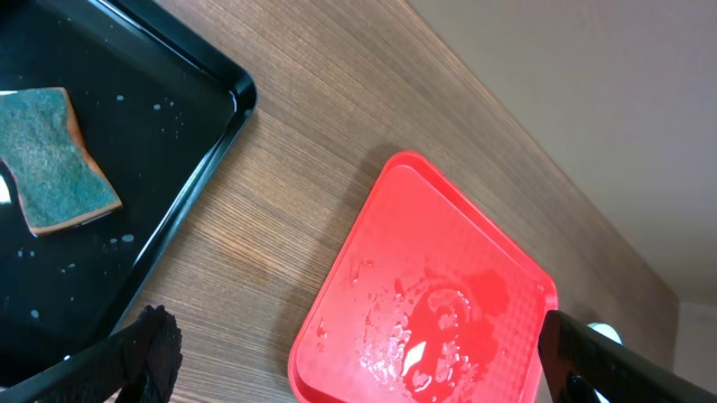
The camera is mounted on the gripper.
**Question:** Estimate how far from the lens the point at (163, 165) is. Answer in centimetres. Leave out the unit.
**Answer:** 30.6

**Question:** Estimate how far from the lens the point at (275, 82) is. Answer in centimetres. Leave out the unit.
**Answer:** 36.7

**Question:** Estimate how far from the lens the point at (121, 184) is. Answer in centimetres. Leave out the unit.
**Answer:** 29.0

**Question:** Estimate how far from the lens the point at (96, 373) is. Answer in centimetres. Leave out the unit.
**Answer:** 6.8

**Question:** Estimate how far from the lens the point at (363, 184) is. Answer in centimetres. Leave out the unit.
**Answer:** 41.3

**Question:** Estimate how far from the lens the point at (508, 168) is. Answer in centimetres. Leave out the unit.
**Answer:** 54.9

